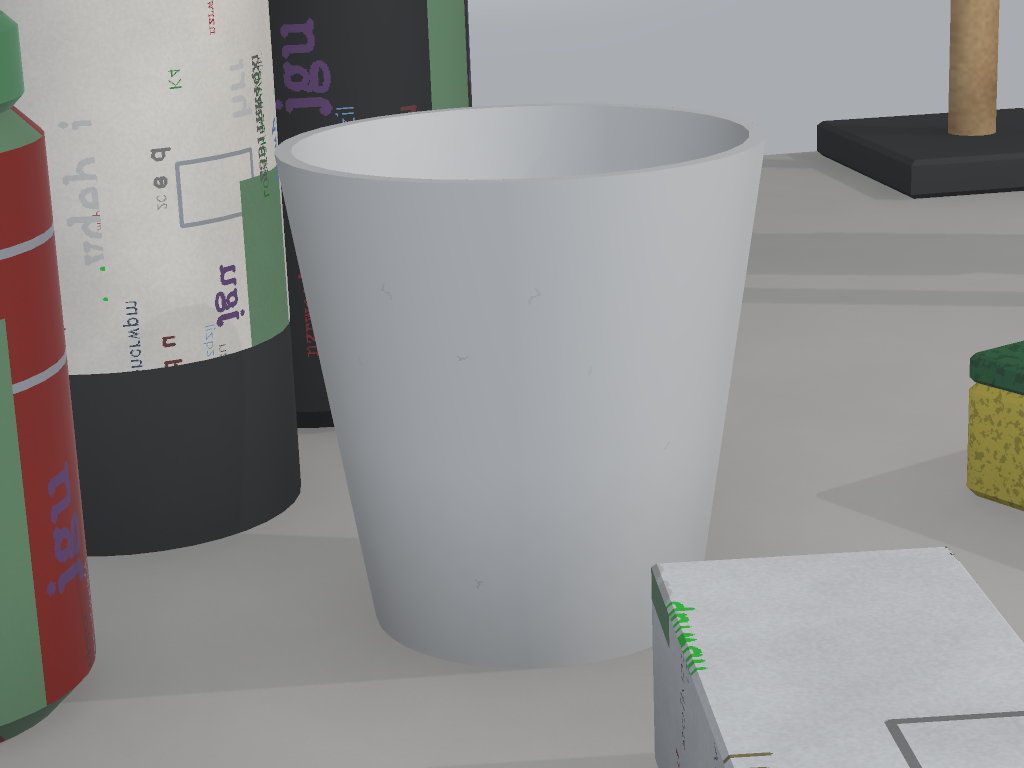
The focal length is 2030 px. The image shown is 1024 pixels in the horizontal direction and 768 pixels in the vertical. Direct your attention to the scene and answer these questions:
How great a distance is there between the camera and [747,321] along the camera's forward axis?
60.2cm

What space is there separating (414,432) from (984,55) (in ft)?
1.712

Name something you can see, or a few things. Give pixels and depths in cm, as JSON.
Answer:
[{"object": "cup", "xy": [525, 358], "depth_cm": 34.0}]

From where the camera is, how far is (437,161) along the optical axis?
408mm

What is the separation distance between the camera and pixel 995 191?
779mm

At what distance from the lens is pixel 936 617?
0.961 feet

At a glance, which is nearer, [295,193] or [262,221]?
[295,193]

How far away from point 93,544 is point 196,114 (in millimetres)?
93

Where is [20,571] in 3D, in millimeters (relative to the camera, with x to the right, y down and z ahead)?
(-81, 31, 334)

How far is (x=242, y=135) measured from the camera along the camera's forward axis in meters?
0.424

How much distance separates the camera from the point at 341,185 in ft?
1.115

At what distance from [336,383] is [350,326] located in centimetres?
1.6

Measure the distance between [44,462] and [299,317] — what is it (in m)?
0.168

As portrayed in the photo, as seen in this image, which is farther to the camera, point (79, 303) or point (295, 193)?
point (79, 303)

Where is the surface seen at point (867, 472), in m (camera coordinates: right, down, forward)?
(0.081, 0.020, 0.464)

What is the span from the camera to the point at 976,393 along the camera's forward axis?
0.437 meters

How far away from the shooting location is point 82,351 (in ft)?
1.368

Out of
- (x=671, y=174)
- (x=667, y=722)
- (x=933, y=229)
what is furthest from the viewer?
(x=933, y=229)
